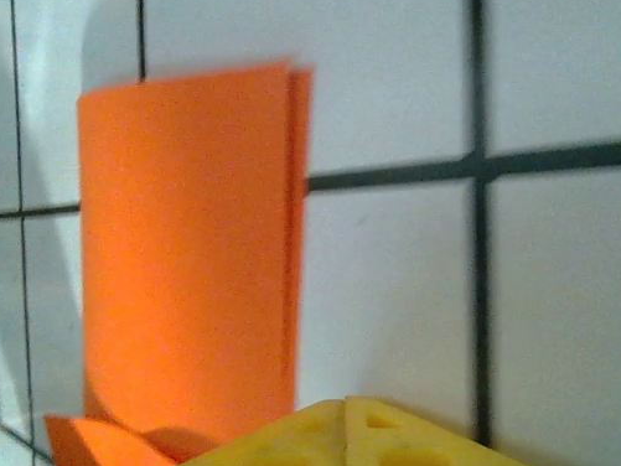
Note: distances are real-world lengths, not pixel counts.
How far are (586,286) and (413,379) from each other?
0.111ft

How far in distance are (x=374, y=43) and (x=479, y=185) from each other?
34 millimetres

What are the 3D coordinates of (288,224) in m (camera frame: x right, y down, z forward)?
(-0.005, -0.002, 0.105)

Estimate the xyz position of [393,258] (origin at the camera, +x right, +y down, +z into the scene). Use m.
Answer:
(0.015, 0.005, 0.088)

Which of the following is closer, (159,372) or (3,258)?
(159,372)

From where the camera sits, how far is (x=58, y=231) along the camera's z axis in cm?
18.5

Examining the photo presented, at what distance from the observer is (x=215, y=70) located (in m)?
0.12

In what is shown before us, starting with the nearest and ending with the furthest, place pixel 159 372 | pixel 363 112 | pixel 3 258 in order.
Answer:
pixel 363 112
pixel 159 372
pixel 3 258

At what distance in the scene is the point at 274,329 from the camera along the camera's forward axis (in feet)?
0.35

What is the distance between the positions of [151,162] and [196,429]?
7.1 centimetres

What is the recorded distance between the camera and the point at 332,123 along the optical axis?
9.7 cm

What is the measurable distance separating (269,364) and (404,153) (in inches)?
2.17

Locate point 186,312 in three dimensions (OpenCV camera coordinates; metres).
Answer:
(-0.031, 0.020, 0.125)

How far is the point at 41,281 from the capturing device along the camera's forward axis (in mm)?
198

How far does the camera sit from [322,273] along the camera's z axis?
10.0cm

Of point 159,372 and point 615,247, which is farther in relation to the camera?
point 159,372

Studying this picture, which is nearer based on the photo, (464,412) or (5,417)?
(464,412)

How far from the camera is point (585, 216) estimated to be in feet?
0.22

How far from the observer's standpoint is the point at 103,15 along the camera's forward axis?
0.518 feet

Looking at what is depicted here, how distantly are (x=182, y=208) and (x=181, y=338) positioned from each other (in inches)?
1.33

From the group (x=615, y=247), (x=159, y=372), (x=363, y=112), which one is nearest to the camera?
(x=615, y=247)

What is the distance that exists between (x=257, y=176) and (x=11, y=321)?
175 millimetres

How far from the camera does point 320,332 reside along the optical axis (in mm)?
100
